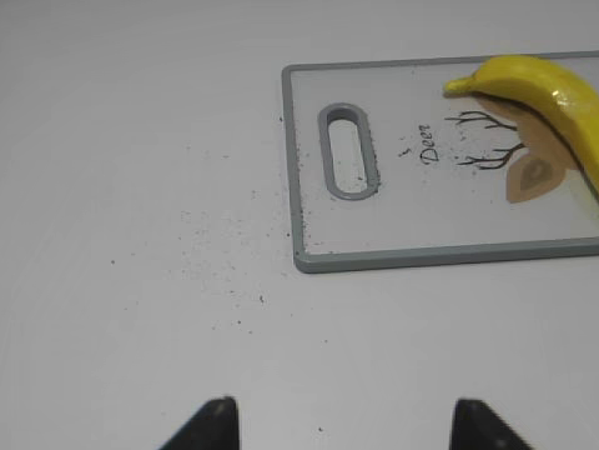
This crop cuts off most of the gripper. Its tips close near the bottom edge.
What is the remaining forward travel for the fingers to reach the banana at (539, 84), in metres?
0.398 m ahead.
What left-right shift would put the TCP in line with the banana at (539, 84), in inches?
Estimate: 6.1 in to the right.
